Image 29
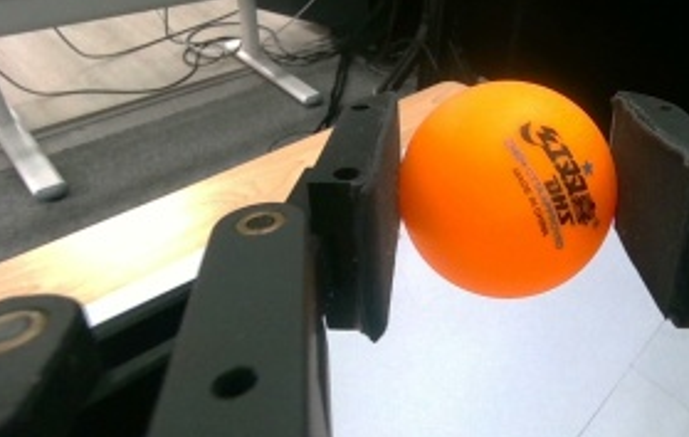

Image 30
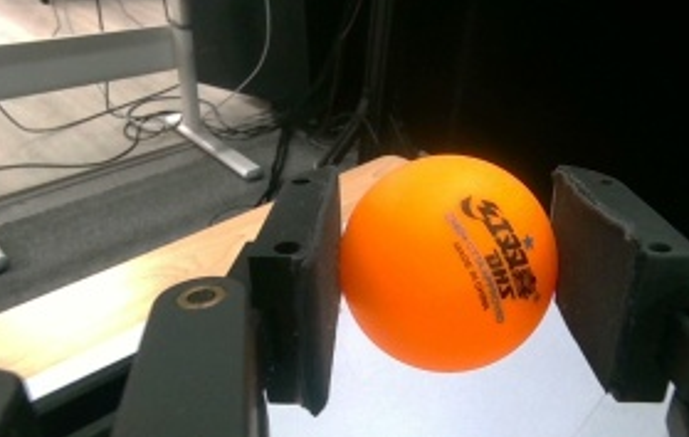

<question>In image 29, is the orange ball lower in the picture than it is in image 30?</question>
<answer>no</answer>
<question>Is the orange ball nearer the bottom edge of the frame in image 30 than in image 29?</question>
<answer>yes</answer>
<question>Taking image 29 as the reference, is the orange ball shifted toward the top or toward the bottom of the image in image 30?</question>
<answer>toward the bottom</answer>
